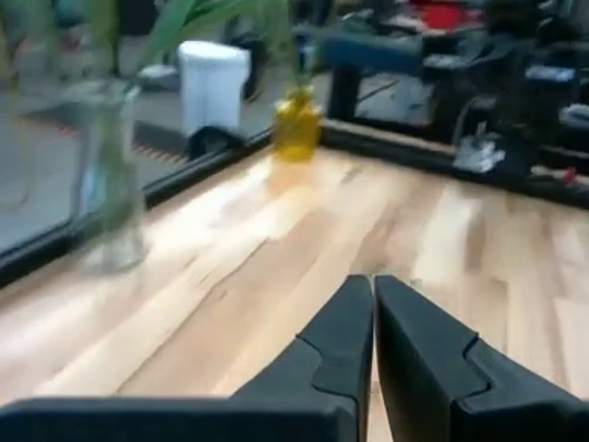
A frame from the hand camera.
Query: checking depth order, the spot at (216, 416) or the spot at (251, 368) nearer the camera?
Result: The spot at (216, 416)
Query: Estimate the camera's range to the spot at (406, 401). (in cm)
Result: 7.8 centimetres
Query: So how far away from us is the spot at (298, 152) in this picture, in cm?
Result: 71.2 centimetres
Query: Checking: how far is the spot at (103, 101) from my camera right now, in cm?
Result: 35.6 centimetres
Query: Depth estimate for the spot at (509, 251), please. (in cm)
Result: 52.4 centimetres
Query: camera to the spot at (559, 164) distance pls
(in cm)
Result: 72.5 centimetres
Query: What is the Euclidean distance between the spot at (509, 251) and the spot at (103, 101), in cm?
Result: 42.4 centimetres
